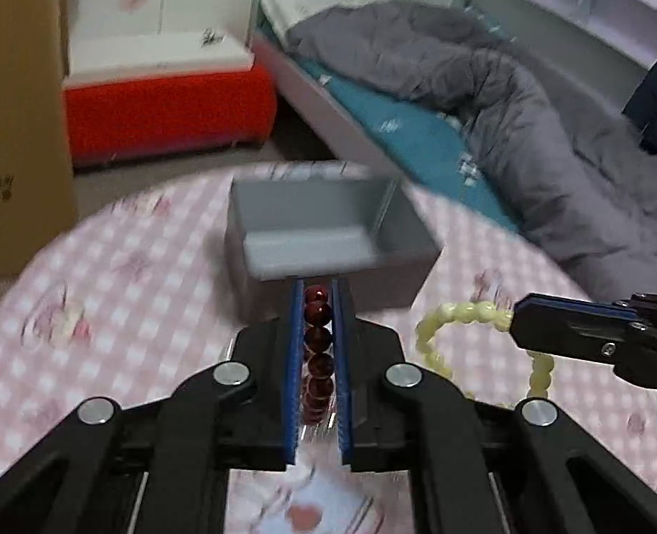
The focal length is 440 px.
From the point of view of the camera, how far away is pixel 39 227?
0.96 metres

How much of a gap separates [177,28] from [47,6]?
2.984 feet

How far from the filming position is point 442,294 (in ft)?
1.24

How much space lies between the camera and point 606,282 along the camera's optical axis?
0.71 metres

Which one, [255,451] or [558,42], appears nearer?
[255,451]

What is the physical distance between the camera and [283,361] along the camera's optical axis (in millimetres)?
89

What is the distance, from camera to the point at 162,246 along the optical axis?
13.47 inches

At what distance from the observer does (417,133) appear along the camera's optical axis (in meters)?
1.16

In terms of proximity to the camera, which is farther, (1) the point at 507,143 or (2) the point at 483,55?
(2) the point at 483,55

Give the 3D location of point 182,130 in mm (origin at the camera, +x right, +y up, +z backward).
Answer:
(-496, 451, -1378)

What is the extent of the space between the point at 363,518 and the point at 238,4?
1.72 m

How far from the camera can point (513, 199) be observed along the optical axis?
953mm

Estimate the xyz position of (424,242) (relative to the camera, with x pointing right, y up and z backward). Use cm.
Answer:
(7.4, 1.8, -33.4)

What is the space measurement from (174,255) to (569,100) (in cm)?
138.8

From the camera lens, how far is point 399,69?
1245 millimetres

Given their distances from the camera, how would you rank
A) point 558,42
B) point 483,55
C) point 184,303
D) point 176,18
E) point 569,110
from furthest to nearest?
1. point 558,42
2. point 176,18
3. point 569,110
4. point 483,55
5. point 184,303

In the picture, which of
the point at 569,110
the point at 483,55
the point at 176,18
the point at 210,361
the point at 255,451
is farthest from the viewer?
the point at 176,18

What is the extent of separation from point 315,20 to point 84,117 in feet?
2.83

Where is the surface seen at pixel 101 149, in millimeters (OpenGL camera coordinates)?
(-741, 355, -1253)

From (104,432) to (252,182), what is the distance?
0.904 feet

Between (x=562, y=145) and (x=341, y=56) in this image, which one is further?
(x=341, y=56)

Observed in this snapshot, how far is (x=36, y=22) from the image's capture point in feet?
1.99

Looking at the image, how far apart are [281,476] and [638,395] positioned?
1.096 ft
